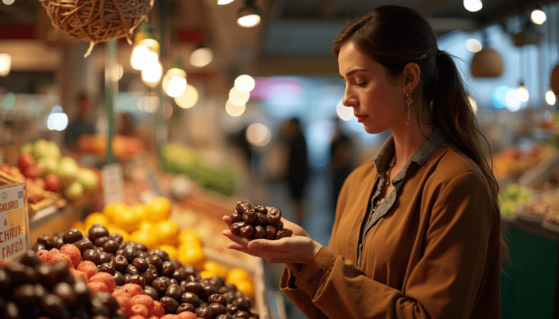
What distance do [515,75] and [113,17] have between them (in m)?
12.6

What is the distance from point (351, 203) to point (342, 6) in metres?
7.32

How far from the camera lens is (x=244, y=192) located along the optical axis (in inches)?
226

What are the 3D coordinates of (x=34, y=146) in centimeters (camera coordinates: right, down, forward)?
(-161, -9, 247)

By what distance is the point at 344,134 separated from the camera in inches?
275

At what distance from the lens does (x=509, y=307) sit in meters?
3.26

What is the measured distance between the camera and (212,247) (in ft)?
9.46

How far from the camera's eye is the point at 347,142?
6629 mm

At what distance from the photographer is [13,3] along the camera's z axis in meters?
6.57

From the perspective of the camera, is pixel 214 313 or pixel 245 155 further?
pixel 245 155

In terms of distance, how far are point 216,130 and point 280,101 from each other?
4.85 m

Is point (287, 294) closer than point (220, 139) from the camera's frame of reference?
Yes

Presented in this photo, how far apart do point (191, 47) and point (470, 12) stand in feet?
21.4

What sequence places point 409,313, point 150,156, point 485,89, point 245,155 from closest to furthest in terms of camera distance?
point 409,313 → point 150,156 → point 245,155 → point 485,89

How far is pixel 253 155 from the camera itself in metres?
9.50

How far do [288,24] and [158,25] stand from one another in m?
6.07

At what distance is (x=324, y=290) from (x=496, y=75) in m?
4.07

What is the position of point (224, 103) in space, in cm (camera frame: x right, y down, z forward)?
(-291, -297, 1995)

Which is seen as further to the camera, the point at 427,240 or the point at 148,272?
the point at 148,272

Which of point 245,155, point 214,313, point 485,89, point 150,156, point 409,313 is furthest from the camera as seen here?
point 485,89

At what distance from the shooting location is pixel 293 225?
147 centimetres

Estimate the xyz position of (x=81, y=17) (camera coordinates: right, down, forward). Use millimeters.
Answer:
(-745, -536, 1413)

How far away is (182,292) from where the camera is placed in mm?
1547
